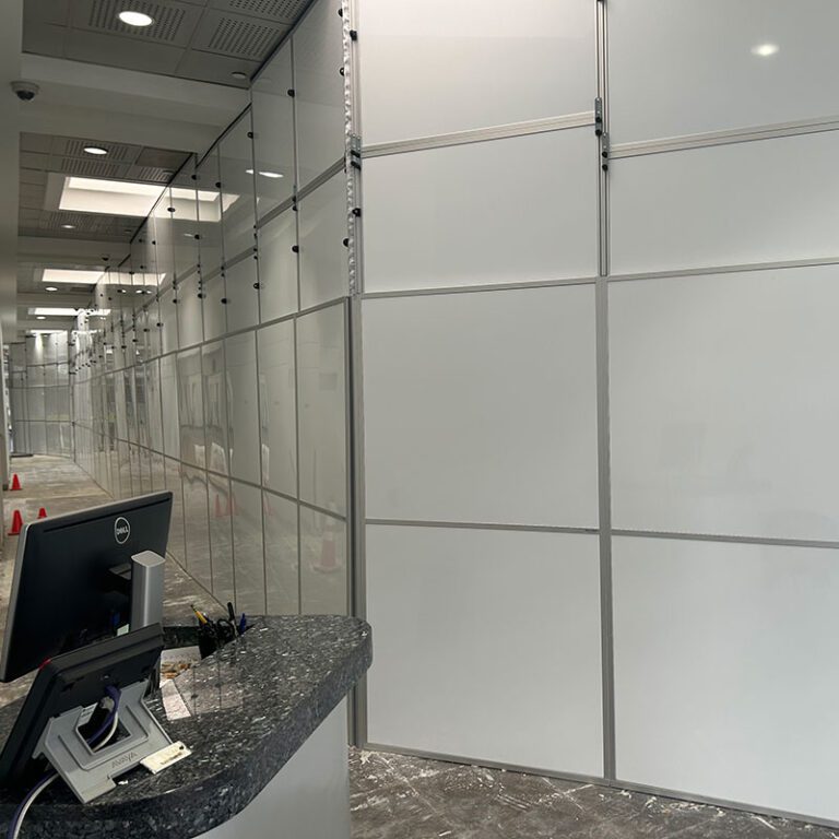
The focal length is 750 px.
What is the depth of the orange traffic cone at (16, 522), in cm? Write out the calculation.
Opposite edges: (18, 509), (14, 535)
Real span: about 33.0 cm
Span in pixels = sqrt((18 - 14)^2 + (535 - 509)^2) = 26 px
Depth = focal length * real span / span in pixels = 750 * 33.0 / 26 = 951.9 cm
